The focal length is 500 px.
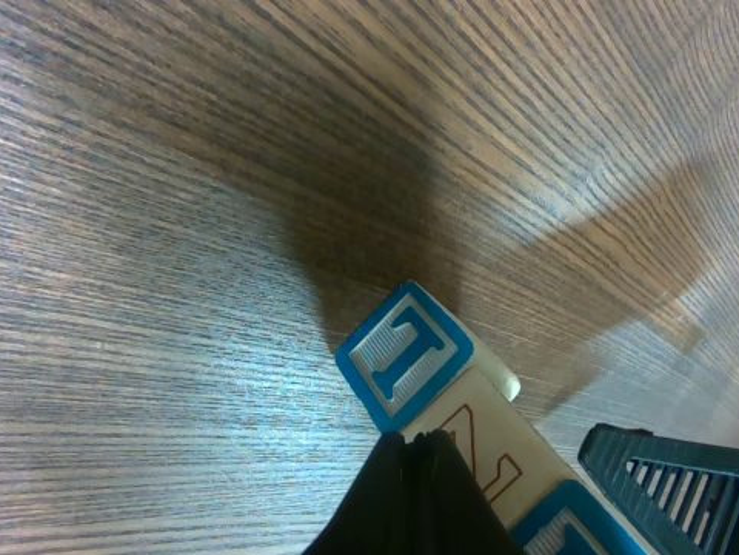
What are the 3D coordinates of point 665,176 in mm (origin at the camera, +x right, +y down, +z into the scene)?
(101, -34, 161)

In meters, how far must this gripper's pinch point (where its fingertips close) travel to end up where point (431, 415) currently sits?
0.013

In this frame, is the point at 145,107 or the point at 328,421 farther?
the point at 328,421

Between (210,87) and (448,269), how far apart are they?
7.5cm

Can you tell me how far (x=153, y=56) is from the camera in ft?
0.259

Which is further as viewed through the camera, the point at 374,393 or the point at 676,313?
the point at 676,313

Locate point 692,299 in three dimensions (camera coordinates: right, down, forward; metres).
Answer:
(0.157, 0.011, 0.229)

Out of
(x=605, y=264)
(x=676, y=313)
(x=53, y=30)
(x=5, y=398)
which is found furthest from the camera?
(x=676, y=313)

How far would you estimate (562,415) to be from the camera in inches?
8.97

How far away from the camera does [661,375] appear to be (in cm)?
26.5

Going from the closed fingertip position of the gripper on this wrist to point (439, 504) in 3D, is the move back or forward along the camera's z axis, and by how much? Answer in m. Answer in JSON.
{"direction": "back", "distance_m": 0.030}

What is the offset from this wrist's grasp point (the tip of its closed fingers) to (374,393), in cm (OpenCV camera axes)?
(-0.7, -0.7, 2.2)

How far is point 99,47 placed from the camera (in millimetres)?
76

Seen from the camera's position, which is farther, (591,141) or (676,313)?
(676,313)

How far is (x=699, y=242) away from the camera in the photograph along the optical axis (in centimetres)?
19.9

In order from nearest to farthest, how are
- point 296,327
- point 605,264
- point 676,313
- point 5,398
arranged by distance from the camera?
point 5,398 < point 296,327 < point 605,264 < point 676,313

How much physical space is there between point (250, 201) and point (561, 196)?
89mm

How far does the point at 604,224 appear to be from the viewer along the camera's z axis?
15.9 cm

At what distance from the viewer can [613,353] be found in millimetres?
219

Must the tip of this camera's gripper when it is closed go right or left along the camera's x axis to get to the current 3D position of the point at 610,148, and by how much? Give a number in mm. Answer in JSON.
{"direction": "right", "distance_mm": 62}

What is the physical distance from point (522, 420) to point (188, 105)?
8.3cm

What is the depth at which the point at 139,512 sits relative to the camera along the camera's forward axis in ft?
0.433

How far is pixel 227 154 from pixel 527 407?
0.540 feet

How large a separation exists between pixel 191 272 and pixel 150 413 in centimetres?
3.7

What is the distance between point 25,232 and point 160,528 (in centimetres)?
9.2

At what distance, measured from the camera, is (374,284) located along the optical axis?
0.414ft

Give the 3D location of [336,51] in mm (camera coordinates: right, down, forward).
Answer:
(-6, -40, 91)
